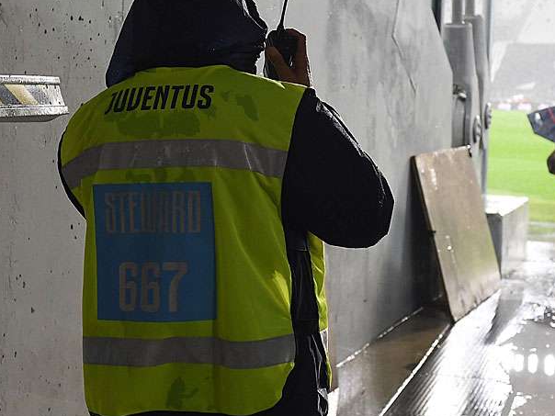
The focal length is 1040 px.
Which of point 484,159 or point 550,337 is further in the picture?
point 484,159

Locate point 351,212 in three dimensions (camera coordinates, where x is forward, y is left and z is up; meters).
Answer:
(2.02, -0.14, -0.01)

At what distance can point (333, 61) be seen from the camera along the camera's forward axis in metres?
5.58

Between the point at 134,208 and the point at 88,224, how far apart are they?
0.15 metres

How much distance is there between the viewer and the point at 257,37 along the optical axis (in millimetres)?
2135

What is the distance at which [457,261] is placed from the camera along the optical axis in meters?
7.42

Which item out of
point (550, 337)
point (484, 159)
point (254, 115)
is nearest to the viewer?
point (254, 115)

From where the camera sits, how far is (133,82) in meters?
2.15

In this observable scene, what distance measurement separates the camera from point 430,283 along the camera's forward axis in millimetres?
7658

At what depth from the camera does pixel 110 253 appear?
2141 mm

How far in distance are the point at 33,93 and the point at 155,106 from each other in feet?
1.40

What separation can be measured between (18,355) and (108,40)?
1061 millimetres

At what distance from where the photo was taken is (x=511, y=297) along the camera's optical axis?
7.97 meters

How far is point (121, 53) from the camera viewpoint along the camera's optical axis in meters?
2.23

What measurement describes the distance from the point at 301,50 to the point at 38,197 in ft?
3.70

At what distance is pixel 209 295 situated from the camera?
2053 mm

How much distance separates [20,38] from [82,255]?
0.74 meters

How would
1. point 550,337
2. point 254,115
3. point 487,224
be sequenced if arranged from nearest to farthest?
point 254,115 < point 550,337 < point 487,224

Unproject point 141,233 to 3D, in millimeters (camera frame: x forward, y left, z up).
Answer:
(2108, 269, -51)

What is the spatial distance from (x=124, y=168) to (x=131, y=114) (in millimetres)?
108

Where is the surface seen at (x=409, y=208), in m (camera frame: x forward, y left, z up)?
(7.20, -0.91, 0.00)

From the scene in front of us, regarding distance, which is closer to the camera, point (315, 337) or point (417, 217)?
point (315, 337)

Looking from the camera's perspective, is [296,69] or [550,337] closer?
[296,69]
